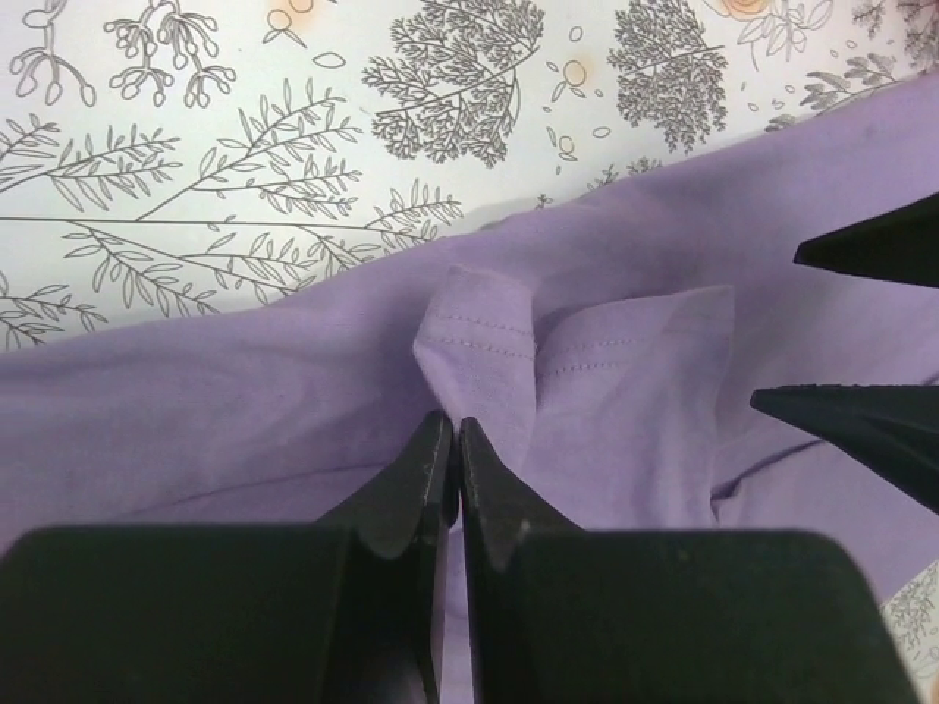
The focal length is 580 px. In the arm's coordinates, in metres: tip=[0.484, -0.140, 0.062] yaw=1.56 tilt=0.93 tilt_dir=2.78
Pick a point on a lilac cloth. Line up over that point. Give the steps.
Lilac cloth: pixel (608, 329)
Spot straight below the gripper: (410, 412)
Error right in the image ≈ 0.065 m
Error up in the image ≈ 0.027 m
Image right, in the arm's axes = (cos(yaw), sin(yaw)) = (cos(1.56), sin(1.56)) = (0.011, 1.000)
Image up, in the arm's axes = (-sin(yaw), cos(yaw)) = (-1.000, 0.011)
Move = error right · image right + error up · image up = 0.065 · (0.011, 1.000) + 0.027 · (-1.000, 0.011) = (-0.026, 0.065) m
New position = tip + move = (0.484, -0.140) + (-0.026, 0.065) = (0.458, -0.075) m
Length of the move = √((-0.026)² + 0.065²) = 0.070 m
Already lined up (within 0.02 m)? 0.070 ≥ 0.02, so no
